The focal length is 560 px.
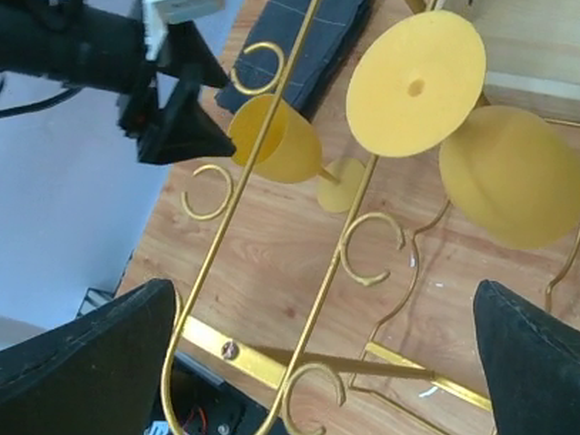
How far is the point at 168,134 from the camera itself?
1.422ft

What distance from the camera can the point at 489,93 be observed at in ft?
1.878

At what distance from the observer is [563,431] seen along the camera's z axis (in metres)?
0.086

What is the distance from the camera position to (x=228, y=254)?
30.96 inches

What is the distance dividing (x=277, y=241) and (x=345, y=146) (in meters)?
0.154

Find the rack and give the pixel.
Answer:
(342, 244)

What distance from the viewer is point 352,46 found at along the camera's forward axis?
0.754 metres

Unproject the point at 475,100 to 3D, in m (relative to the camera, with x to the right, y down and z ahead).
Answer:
(0.080, -0.051, 0.234)

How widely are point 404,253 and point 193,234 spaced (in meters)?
0.356

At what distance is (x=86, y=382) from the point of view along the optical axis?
105 mm

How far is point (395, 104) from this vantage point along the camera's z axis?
0.266m

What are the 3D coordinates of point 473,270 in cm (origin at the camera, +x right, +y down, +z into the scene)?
(19.1, 5.5, 55.9)

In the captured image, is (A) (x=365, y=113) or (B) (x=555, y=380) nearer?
(B) (x=555, y=380)

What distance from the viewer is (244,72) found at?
2.727ft

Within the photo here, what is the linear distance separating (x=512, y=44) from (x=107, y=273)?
73.4 centimetres

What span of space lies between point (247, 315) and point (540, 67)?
1.521ft

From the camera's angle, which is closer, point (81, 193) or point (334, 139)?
point (334, 139)

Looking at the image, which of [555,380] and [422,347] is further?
[422,347]
